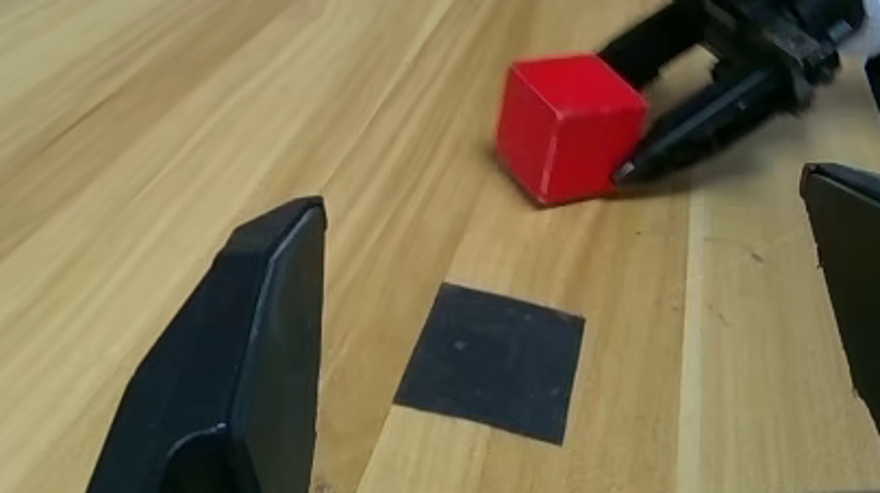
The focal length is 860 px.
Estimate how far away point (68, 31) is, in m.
0.402
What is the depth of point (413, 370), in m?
0.256
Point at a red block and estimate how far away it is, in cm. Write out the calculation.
Position in the image: (574, 116)
Opposite edges: (498, 129), (642, 129)
Span in the image = 642 − 498 = 144 px
Physical span ≈ 5.6 cm
Distance = focal length × physical span ÷ span in the image = 860 × 5.6 ÷ 144 = 33.4 cm
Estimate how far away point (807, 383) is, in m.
0.271
